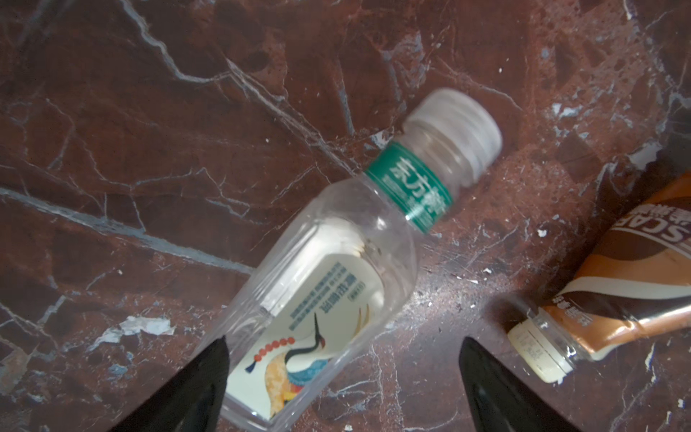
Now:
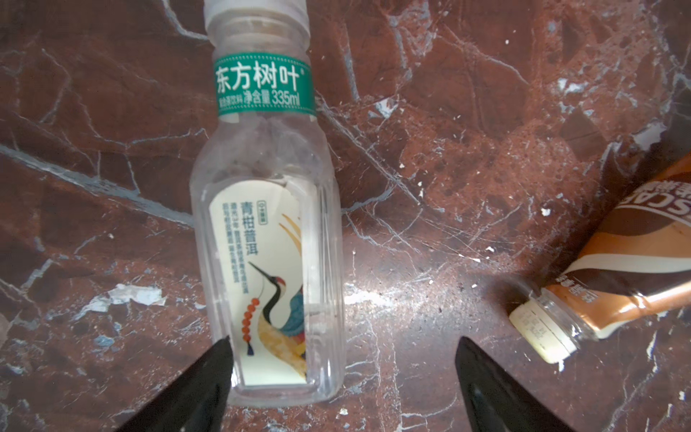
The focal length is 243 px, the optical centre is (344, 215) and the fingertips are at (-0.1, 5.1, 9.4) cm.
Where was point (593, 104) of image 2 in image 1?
[588, 127]
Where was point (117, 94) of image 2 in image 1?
[120, 139]
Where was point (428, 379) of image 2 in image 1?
[430, 396]
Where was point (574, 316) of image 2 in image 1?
[570, 338]
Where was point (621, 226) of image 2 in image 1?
[615, 250]
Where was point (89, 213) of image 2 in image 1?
[98, 251]
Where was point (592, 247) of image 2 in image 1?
[587, 270]
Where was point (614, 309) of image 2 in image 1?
[609, 333]
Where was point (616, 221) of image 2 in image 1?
[610, 244]
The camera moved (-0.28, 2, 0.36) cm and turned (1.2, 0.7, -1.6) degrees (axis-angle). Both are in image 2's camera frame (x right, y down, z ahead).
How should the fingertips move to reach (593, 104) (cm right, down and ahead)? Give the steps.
Match in image 1: (588, 127)
Lens distortion: small
Without the rotation = (588, 127) rotated by (-1.2, -0.7, 1.6) degrees = (583, 140)
Disparity in y = 140 − 104 = 36 px
Pixels from centre = 140 − 215 = -75 px
Depth = (focal length × move down − pixels from centre × move ahead) ÷ disparity = (243 × 2 − (-75) × 0.36) ÷ 36 = (486 − (-27)) ÷ 36 = 513 ÷ 36 = 14.2 cm
Right of the camera ≈ 14.6 cm
Down from the camera ≈ -6.1 cm
Offset = (right, down, depth) − fingertips = (14.6, -6.1, 14.2) − (-0.1, 5.1, 9.4) = (14.7, -11.2, 4.8) cm
Between the fingers? no
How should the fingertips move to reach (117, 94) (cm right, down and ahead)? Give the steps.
Match in image 1: (120, 139)
Lens distortion: small
Without the rotation = (120, 139) rotated by (-1.2, -0.7, 1.6) degrees = (118, 137)
Disparity in y = 137 − 94 = 43 px
Pixels from centre = 137 − 215 = -78 px
Depth = (focal length × move down − pixels from centre × move ahead) ÷ disparity = (243 × 2 − (-78) × 0.36) ÷ 43 = (486 − (-28.08)) ÷ 43 = 514.08 ÷ 43 = 12.0 cm
Right of the camera ≈ -11.3 cm
Down from the camera ≈ -5.6 cm
Offset = (right, down, depth) − fingertips = (-11.3, -5.6, 12.0) − (-0.1, 5.1, 9.4) = (-11.2, -10.7, 2.6) cm
Between the fingers? no
